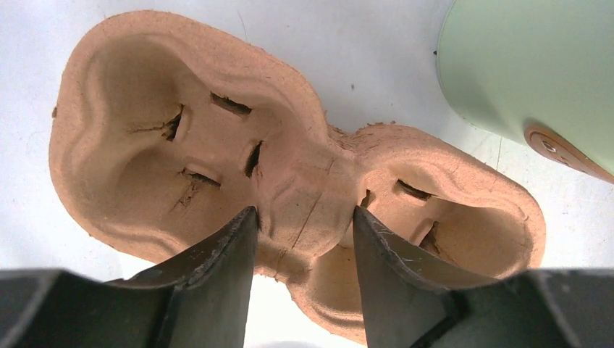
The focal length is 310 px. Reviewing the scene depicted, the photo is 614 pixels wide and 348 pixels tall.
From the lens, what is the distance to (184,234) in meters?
0.144

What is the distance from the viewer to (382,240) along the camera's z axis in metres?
0.098

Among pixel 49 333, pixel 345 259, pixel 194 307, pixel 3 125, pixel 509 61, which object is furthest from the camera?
pixel 3 125

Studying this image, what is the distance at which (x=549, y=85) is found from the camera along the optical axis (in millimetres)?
100

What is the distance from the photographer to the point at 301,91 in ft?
0.378

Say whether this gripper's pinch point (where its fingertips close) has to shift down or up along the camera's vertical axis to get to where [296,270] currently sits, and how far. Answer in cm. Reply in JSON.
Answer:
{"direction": "down", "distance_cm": 2.8}

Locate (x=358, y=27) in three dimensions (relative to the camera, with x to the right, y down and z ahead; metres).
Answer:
(0.029, -0.086, 0.180)

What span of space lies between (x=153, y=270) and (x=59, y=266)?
0.238 m

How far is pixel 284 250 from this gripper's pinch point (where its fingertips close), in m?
0.020

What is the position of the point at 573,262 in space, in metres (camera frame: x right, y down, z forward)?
(0.199, 0.065, 0.231)

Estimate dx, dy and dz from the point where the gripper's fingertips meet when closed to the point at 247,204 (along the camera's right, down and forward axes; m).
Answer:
(-0.031, -0.002, 0.018)

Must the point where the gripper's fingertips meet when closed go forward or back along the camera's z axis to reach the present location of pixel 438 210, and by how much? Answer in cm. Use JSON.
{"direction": "forward", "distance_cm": 2.5}

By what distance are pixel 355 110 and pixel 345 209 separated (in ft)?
0.277

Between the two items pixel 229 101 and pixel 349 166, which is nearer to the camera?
pixel 349 166

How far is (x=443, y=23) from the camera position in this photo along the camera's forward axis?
0.173 m

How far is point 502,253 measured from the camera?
0.146m

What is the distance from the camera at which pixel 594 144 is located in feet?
0.311

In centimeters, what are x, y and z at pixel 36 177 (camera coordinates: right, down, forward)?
(-19.3, 0.2, 21.9)

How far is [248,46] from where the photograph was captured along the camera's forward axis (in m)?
0.113

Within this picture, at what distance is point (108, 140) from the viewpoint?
12.9cm

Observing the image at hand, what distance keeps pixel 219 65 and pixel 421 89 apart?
12.9 cm

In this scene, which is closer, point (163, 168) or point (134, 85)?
point (134, 85)

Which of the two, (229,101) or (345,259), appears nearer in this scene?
(229,101)

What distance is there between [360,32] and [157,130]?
12.4 centimetres

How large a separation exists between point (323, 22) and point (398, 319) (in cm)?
16.3

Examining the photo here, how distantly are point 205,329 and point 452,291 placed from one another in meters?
0.054

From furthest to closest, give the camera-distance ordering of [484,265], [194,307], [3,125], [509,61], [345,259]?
1. [3,125]
2. [345,259]
3. [484,265]
4. [509,61]
5. [194,307]
